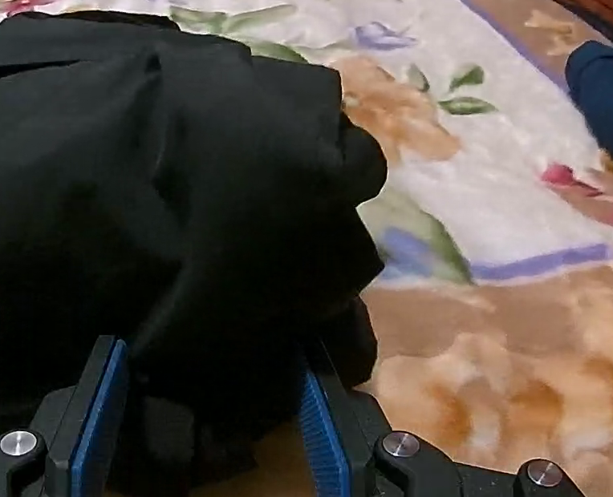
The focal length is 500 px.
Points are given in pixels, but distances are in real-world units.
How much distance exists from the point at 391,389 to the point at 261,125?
0.078 m

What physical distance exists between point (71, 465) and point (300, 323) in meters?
0.057

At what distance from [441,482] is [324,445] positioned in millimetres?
22

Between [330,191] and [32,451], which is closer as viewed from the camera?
[32,451]

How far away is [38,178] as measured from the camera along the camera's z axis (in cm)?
9.6

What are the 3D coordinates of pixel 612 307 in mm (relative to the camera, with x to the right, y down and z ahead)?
(114, 22, 160)

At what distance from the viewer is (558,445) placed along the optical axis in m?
0.122

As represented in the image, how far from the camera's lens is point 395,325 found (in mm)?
151

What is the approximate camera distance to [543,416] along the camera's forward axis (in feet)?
0.423

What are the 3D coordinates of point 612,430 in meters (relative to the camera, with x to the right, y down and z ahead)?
(0.093, 0.054, 0.123)

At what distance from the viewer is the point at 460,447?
121 millimetres

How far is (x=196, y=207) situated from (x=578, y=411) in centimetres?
12.2

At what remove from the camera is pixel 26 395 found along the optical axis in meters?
0.100

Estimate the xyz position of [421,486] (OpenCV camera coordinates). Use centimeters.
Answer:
(1.9, 3.6, 7.1)

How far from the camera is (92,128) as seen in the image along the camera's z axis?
0.105 meters

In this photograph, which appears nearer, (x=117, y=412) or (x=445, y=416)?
(x=117, y=412)

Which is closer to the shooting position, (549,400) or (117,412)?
(117,412)

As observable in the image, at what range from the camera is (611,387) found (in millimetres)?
134

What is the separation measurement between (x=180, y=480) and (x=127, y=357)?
0.031 metres

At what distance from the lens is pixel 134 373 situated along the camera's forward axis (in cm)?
10.1
